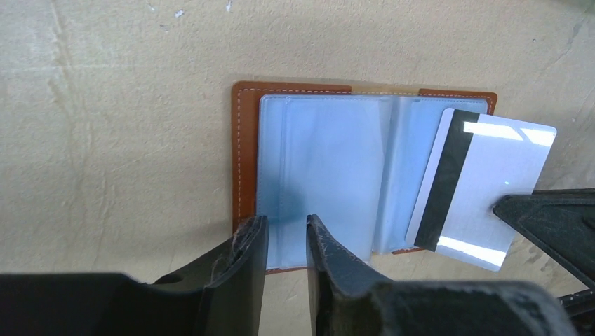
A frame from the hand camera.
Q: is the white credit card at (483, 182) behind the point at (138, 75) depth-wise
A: Yep
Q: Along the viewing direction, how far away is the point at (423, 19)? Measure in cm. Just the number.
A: 15.5
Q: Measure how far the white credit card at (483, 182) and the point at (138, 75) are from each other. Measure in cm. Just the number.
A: 17.9
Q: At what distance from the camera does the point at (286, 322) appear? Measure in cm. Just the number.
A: 18.8
